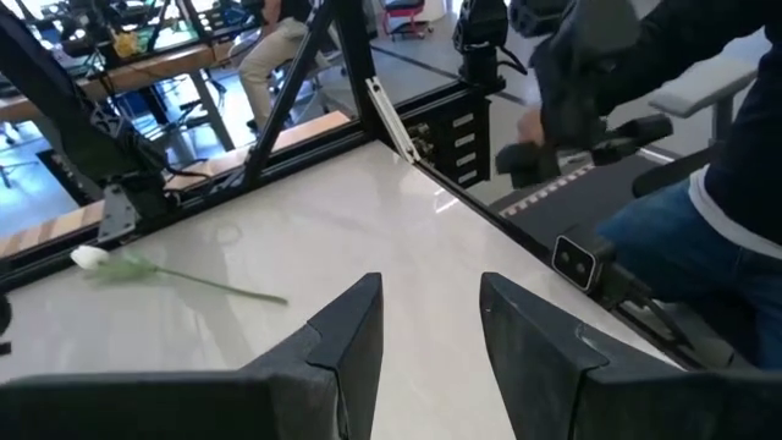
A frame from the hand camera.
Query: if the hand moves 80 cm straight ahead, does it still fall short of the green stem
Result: No.
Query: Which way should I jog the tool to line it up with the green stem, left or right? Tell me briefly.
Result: Left, judging by the image.
